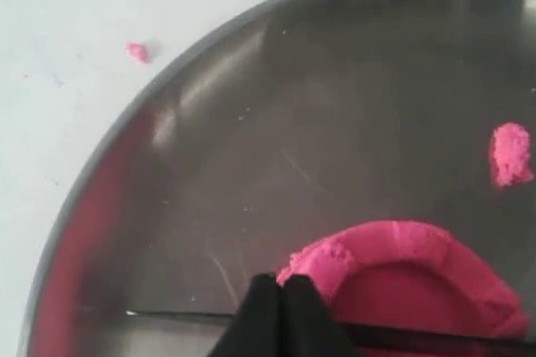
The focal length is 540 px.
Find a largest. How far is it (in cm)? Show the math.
Location: (511, 154)
Edge pixels: (507, 123), (512, 185)
Size in pixels = sqrt((512 - 507)**2 + (185 - 123)**2) = 62 px
True size ~ 2.2 cm
Depth = focal length * true size / size in pixels = 540 * 2.2 / 62 = 19.2 cm
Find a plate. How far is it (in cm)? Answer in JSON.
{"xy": [255, 128], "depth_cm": 18.7}
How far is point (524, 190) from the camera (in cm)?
18.2
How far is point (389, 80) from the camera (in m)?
0.19
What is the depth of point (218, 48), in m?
0.18
